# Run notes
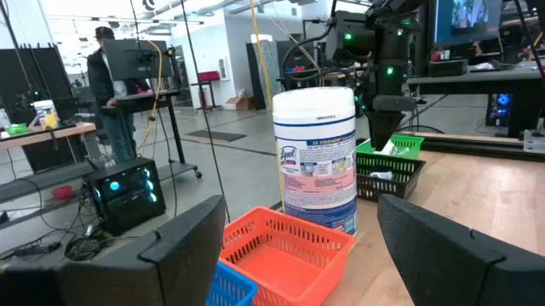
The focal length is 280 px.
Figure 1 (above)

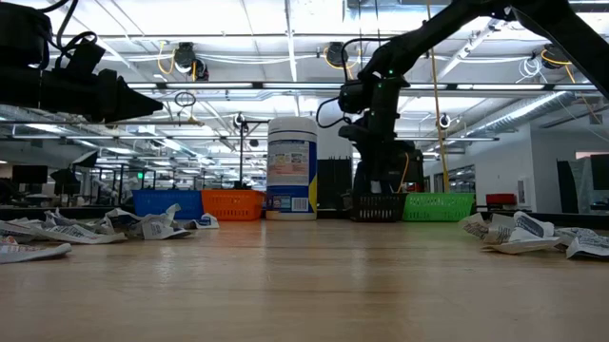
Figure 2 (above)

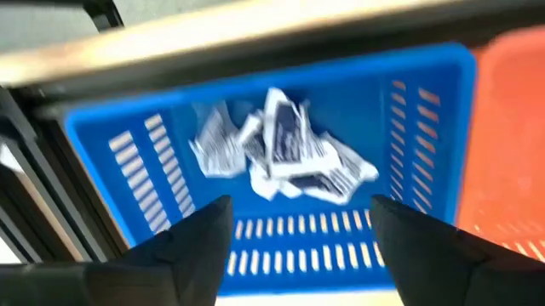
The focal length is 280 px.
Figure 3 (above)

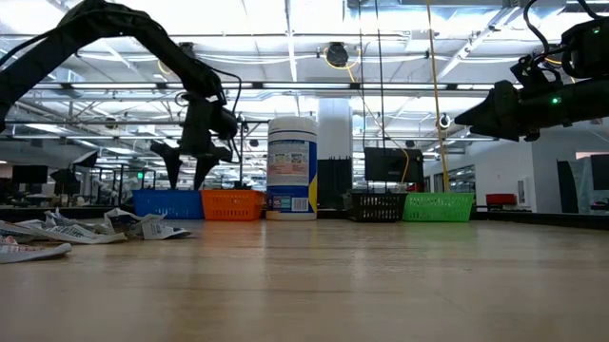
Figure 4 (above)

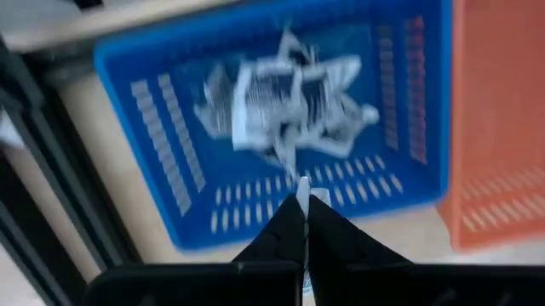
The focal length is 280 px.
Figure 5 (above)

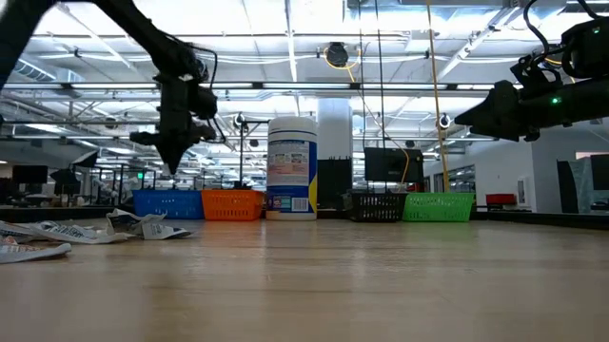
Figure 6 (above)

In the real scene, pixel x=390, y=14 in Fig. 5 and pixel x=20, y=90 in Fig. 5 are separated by 0.2 meters, point to point.
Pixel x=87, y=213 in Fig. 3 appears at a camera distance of 0.2 meters.
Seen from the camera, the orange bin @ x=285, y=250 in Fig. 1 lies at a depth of 0.4 meters.
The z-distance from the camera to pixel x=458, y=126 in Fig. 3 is 0.1 meters.
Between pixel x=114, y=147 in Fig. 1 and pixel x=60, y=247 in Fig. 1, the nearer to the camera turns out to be pixel x=60, y=247 in Fig. 1.
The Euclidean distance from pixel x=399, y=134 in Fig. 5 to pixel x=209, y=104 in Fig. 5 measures 0.1 meters.
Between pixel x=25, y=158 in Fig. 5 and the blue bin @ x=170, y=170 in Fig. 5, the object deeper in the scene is pixel x=25, y=158 in Fig. 5.
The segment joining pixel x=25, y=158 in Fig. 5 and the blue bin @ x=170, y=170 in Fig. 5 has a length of 0.1 meters.
